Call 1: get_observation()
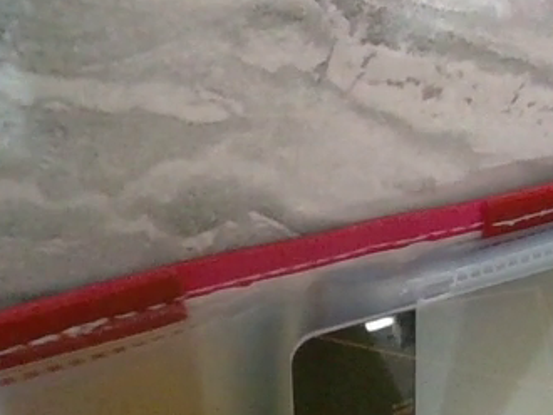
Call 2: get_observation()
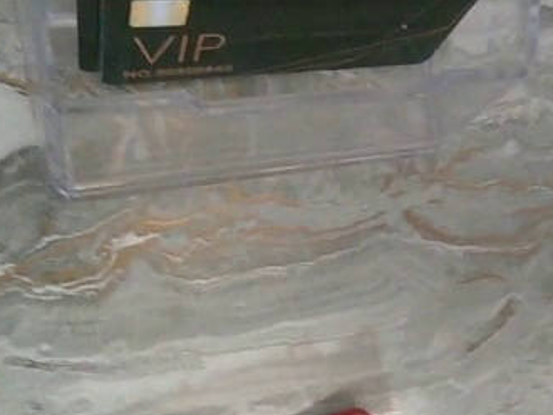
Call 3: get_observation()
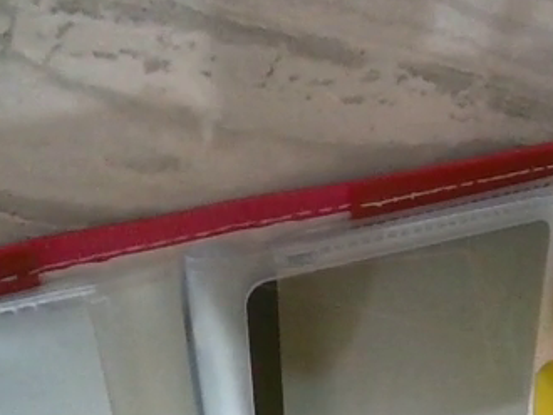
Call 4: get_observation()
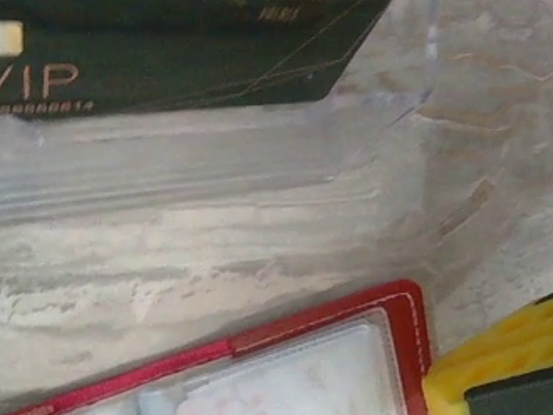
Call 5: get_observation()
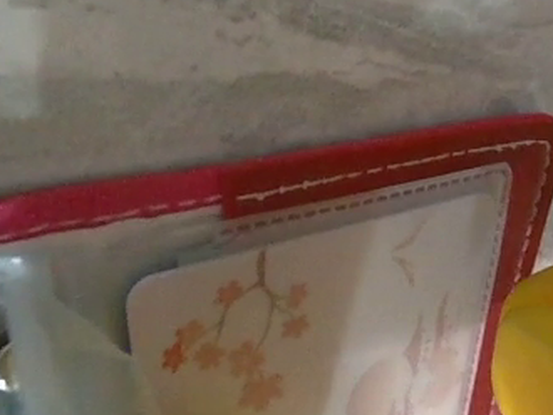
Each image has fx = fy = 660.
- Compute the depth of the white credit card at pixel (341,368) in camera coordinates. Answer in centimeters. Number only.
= 8.8
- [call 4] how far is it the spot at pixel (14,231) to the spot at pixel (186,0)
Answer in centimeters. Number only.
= 6.4
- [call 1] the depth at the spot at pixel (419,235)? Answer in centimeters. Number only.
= 8.6
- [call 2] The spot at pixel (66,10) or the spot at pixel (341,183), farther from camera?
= spot at pixel (341,183)
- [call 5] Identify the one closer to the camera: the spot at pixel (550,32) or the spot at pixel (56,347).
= spot at pixel (56,347)
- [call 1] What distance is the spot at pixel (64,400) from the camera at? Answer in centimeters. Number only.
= 7.1
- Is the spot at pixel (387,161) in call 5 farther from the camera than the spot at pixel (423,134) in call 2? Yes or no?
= no
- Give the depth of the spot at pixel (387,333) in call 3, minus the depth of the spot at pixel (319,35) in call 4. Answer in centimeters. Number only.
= -4.0
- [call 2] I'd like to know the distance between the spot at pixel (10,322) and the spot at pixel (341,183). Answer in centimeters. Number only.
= 9.0
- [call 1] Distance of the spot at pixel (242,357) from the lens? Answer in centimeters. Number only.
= 7.9
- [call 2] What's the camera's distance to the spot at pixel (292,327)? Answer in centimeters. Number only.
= 18.1
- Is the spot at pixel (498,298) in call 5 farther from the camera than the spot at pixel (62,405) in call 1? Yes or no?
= yes
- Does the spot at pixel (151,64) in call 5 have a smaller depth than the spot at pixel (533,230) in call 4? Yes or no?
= yes
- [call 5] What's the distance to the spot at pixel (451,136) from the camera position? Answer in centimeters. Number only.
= 8.8
